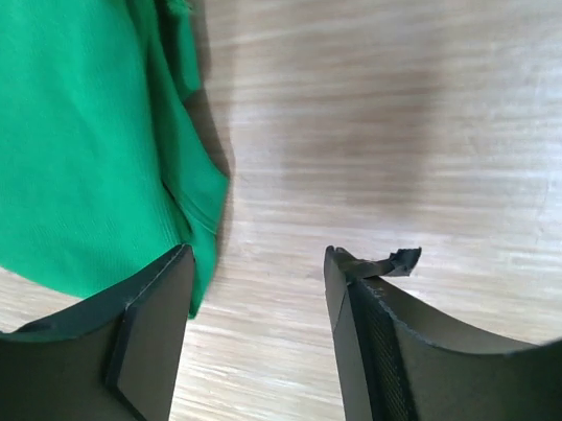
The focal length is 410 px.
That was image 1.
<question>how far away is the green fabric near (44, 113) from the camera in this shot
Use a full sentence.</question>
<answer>The z-distance from the camera to the green fabric near (44, 113) is 17.2 centimetres.</answer>
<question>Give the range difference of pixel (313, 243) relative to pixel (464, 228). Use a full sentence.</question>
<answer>The range offset of pixel (313, 243) beyond pixel (464, 228) is 2.6 centimetres.</answer>
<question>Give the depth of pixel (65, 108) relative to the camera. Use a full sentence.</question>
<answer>Along the camera's viewing axis, pixel (65, 108) is 16.7 centimetres out.</answer>
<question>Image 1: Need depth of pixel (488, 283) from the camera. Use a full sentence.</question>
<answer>The z-distance from the camera to pixel (488, 283) is 16.3 centimetres.</answer>
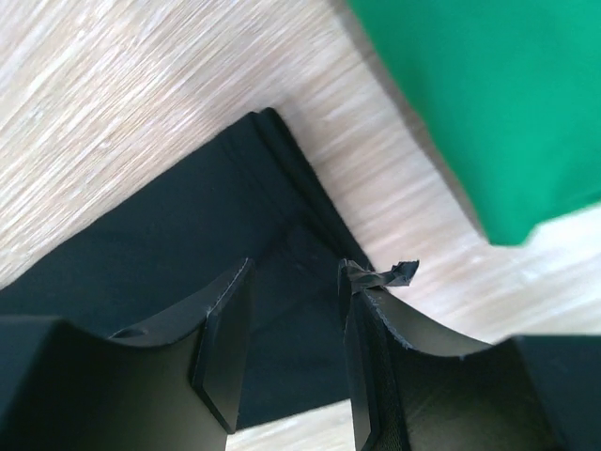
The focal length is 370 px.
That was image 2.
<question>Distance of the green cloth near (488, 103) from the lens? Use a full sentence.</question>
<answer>The distance between the lens and the green cloth near (488, 103) is 13.2 centimetres.</answer>
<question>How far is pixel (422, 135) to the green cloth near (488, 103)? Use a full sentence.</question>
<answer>The actual distance between pixel (422, 135) and the green cloth near (488, 103) is close to 4.1 centimetres.</answer>
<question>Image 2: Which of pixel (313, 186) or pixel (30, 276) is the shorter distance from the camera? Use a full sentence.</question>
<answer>Comparing pixel (313, 186) and pixel (30, 276), the smaller distance from the camera belongs to pixel (313, 186).</answer>
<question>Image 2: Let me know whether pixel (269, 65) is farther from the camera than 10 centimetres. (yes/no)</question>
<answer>yes</answer>
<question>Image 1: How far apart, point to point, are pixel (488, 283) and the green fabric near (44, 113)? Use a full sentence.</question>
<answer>The distance from pixel (488, 283) to the green fabric near (44, 113) is 19.7 centimetres.</answer>
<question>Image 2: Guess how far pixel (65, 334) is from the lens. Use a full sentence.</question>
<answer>Relative to the camera, pixel (65, 334) sits at a depth of 3.9 centimetres.</answer>
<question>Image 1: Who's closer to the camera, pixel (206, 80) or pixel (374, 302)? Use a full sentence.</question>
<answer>Comparing pixel (206, 80) with pixel (374, 302), the nearer to the camera is pixel (374, 302).</answer>
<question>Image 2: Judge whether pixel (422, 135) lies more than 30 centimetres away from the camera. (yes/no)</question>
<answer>no</answer>
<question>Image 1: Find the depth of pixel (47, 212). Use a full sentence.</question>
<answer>The photo places pixel (47, 212) at a depth of 20.0 centimetres.</answer>
